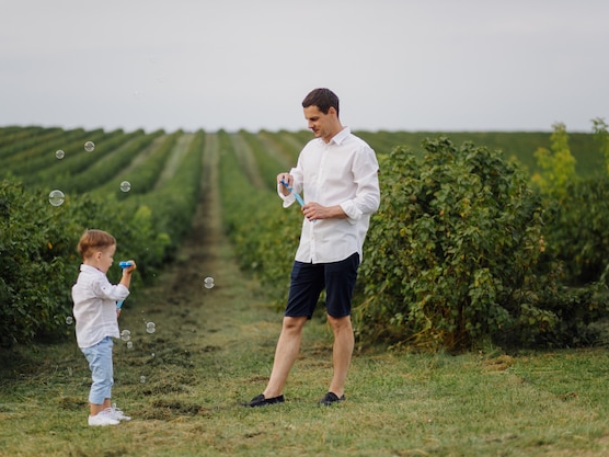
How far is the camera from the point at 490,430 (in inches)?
209

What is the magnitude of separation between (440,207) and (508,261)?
0.95 metres

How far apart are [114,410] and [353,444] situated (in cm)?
186

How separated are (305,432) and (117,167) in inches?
2008

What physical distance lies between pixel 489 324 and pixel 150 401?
3.54m

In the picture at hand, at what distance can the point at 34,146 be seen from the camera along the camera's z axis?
4956 cm

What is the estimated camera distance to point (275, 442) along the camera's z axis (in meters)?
5.21

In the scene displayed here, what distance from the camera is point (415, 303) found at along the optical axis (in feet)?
28.5

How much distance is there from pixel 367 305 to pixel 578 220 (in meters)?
7.05

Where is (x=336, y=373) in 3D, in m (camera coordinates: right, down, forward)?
(0.24, 1.08, 6.33)

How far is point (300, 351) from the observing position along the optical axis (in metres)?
9.55

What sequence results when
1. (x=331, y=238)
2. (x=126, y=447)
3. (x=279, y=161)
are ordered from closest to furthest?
(x=126, y=447) < (x=331, y=238) < (x=279, y=161)

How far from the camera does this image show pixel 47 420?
5950mm

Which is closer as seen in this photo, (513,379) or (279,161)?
(513,379)

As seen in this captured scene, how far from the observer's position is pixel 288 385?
7390 mm

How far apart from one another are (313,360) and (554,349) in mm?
2463

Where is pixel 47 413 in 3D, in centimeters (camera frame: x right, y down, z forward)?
(-189, 136, 622)

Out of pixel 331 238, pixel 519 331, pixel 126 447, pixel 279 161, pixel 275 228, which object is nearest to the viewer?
pixel 126 447

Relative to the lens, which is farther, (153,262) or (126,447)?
(153,262)

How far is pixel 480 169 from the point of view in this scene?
9.23m

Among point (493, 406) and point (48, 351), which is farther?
point (48, 351)

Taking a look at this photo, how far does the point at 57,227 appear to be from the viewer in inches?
410

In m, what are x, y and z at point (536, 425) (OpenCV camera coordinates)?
(1.47, 1.25, 5.40)
